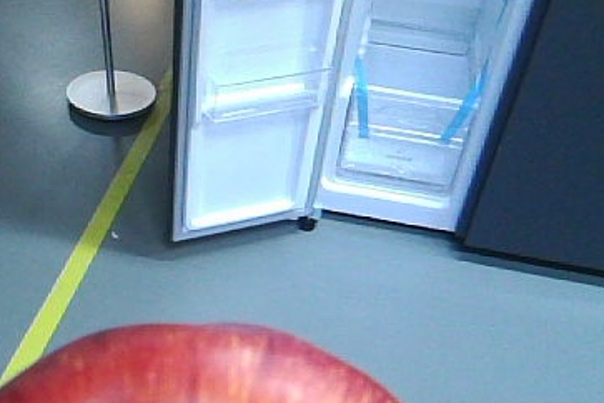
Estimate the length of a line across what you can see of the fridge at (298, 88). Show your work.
Real size ≈ 73.5 cm
Edge pixels: (177, 88), (506, 88)
Apparent size = 506 - 177 = 329 px
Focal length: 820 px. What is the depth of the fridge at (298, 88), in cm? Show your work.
Distance from the camera = focal length * real size / apparent size = 820 * 73.5 / 329 = 183.2 cm
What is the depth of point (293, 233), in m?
2.080
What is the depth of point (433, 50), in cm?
216.6
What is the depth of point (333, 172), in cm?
207.4
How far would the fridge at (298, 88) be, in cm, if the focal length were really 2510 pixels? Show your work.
Distance from the camera = focal length * real size / apparent size = 2510 * 73.5 / 329 = 560.7 cm
